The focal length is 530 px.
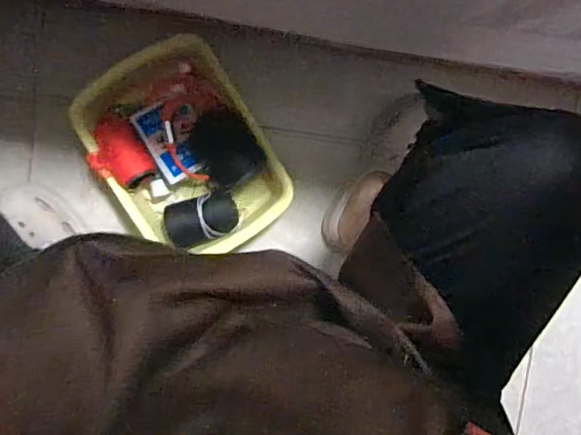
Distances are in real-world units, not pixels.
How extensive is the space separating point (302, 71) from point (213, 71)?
0.127 m

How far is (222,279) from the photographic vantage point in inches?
17.78

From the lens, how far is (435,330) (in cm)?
42.2

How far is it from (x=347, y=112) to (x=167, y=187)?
283 mm

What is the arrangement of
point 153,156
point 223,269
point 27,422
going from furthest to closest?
point 153,156 > point 223,269 > point 27,422

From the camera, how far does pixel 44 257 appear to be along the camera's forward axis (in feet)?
1.470

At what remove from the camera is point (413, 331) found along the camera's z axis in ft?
1.397

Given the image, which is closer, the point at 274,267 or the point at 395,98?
the point at 274,267

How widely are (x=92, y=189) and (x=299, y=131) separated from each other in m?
0.321

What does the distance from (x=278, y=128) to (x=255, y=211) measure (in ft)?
0.427

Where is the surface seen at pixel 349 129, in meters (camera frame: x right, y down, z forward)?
(0.086, -0.129, 0.775)

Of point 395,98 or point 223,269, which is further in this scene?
point 395,98

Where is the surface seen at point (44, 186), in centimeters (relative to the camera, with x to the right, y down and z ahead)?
(-37.4, -4.7, 80.5)

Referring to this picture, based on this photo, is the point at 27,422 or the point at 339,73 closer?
the point at 27,422

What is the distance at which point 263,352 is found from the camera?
0.452 m

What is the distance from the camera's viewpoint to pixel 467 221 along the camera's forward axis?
40.7cm

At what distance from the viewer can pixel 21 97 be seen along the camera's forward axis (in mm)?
781

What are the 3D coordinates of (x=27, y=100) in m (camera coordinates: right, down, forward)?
(-0.391, -0.174, 0.785)

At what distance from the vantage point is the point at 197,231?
29.47 inches

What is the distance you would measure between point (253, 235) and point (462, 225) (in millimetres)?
393

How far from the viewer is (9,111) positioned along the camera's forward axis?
777 millimetres

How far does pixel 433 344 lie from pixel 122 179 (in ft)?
1.596

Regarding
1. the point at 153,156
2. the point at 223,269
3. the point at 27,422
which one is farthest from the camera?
the point at 153,156
